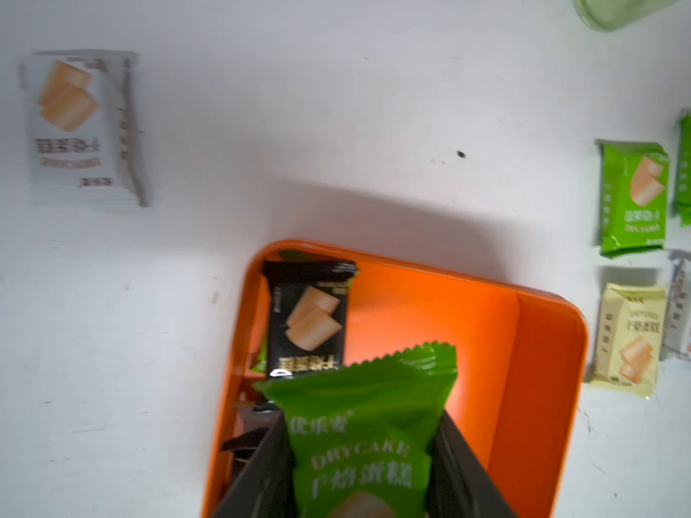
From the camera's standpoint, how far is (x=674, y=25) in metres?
0.201

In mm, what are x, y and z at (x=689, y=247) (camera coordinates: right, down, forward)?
(277, -9, 214)

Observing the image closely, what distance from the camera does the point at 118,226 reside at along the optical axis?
0.183 metres

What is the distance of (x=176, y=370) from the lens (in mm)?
191

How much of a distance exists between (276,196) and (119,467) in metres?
0.186

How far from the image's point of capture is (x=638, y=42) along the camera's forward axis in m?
0.200

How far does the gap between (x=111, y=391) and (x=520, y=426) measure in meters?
0.260

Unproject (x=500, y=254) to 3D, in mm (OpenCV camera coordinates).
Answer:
(112, -3, 203)

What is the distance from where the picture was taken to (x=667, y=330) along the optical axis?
20.5 centimetres

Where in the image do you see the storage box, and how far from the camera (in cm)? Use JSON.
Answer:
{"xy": [537, 358], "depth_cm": 18.2}

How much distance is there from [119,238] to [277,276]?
0.103m

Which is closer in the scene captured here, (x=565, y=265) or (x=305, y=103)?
(x=305, y=103)

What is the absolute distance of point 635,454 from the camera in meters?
0.224

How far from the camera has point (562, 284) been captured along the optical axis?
0.208 m

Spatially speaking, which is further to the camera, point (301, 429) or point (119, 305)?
point (119, 305)

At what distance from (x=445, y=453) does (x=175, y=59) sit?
0.753ft

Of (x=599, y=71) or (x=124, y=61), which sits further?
(x=599, y=71)

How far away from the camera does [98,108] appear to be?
0.165m
